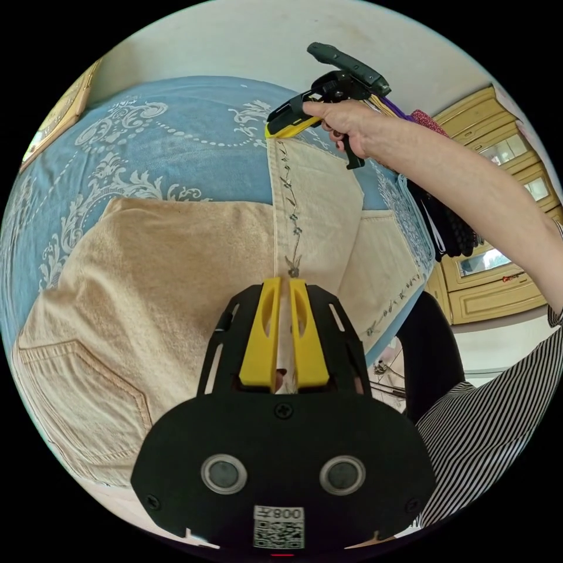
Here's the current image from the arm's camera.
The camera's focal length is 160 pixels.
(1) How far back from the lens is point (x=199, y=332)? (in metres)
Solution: 0.170 m
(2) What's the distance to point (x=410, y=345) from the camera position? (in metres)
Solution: 0.535 m
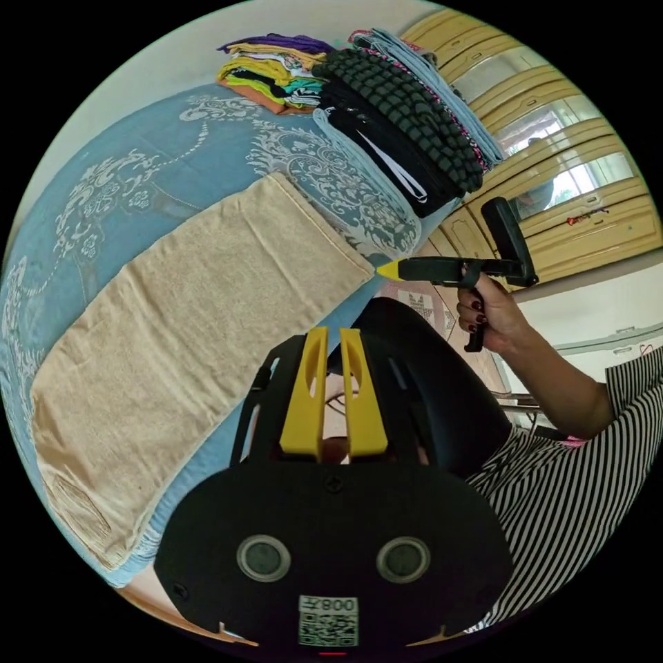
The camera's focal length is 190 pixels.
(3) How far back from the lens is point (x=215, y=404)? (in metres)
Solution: 0.255 m
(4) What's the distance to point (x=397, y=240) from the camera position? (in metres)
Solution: 0.460 m
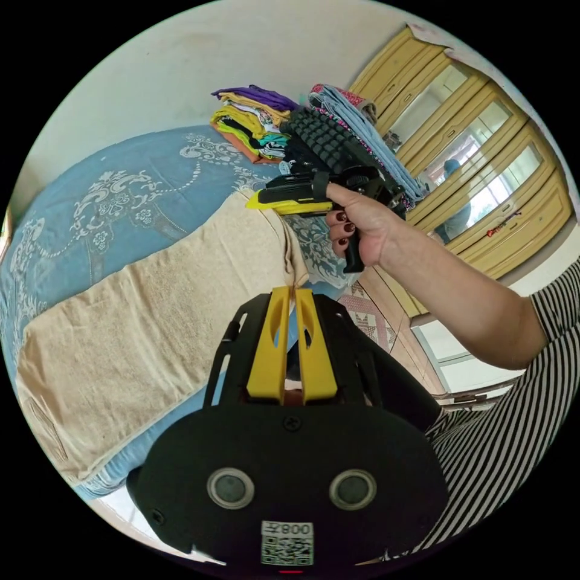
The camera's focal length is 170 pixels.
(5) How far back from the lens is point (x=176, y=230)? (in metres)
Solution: 0.390 m
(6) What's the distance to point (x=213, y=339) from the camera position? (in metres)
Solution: 0.319 m
